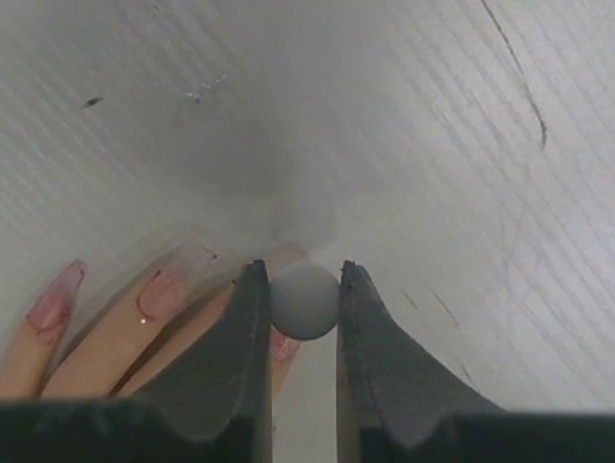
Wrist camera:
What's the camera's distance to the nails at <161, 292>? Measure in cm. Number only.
17.3

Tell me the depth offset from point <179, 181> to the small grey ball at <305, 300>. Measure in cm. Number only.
-3.1

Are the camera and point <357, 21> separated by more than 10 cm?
yes

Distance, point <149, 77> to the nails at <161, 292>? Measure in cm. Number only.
5.4

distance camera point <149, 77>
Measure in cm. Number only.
15.4

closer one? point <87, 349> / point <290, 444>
point <87, 349>

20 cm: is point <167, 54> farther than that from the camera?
no

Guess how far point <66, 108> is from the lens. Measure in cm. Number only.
15.9

